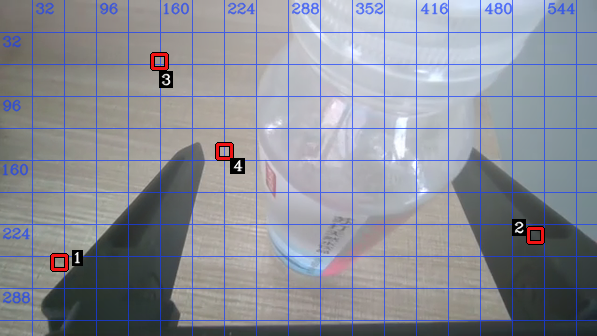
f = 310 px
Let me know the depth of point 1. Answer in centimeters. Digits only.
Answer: 20.9
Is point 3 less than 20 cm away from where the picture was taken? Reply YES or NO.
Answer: NO
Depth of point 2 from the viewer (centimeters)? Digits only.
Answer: 7.3
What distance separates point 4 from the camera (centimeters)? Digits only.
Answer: 26.6
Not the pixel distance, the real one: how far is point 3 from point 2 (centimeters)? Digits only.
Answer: 33.9
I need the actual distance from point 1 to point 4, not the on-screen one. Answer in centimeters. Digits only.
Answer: 14.1
